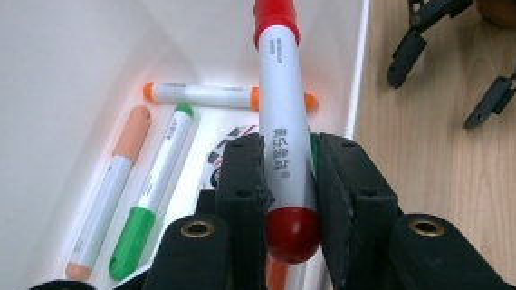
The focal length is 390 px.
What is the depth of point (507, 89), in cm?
25.1
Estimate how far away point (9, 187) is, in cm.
22.0
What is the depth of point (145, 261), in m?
0.257
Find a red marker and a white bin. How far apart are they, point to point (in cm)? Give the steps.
Red marker: pixel (290, 216), depth ≈ 10.3 cm
White bin: pixel (19, 69), depth ≈ 21.6 cm
Gap across the image ≈ 16.0 cm
Depth gap = 21.6 - 10.3 = 11.3 cm
Straight-line distance = sqrt(gap across the image^2 + depth gap^2) = sqrt(16.0^2 + 11.3^2) = 19.6 cm
